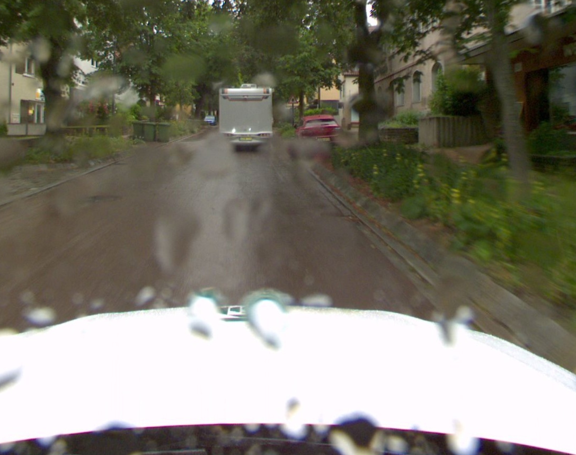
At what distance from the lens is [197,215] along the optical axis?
25.9 feet

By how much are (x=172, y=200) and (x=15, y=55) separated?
25.7 meters

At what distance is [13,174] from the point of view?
1245 cm

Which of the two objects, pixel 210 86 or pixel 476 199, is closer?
pixel 476 199

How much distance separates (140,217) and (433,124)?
14.8 meters

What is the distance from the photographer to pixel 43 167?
44.4 feet

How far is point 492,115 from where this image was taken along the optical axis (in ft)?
62.9

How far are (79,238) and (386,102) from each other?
30508 mm

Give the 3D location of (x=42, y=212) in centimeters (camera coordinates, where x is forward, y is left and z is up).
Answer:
(816, 401, 23)

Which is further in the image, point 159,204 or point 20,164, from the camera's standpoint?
point 20,164

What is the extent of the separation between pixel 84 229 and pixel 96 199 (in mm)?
2469

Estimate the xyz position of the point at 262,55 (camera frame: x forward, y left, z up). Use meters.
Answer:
(29.74, 1.58, 10.20)

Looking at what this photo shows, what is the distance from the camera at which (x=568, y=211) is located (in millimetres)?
4608

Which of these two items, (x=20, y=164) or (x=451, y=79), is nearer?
(x=20, y=164)

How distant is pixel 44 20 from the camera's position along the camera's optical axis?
11.9m

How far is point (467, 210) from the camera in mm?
5487

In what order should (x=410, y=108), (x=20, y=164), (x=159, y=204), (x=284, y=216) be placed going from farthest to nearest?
(x=410, y=108) → (x=20, y=164) → (x=159, y=204) → (x=284, y=216)

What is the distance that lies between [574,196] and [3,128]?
24.1m

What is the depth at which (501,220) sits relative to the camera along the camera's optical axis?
16.7 ft

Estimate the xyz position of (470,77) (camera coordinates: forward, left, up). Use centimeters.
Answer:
(1954, -686, 562)

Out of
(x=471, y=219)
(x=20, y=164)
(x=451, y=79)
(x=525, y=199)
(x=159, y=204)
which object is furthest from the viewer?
(x=451, y=79)

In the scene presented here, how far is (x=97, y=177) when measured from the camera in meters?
12.5

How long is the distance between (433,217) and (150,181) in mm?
7170
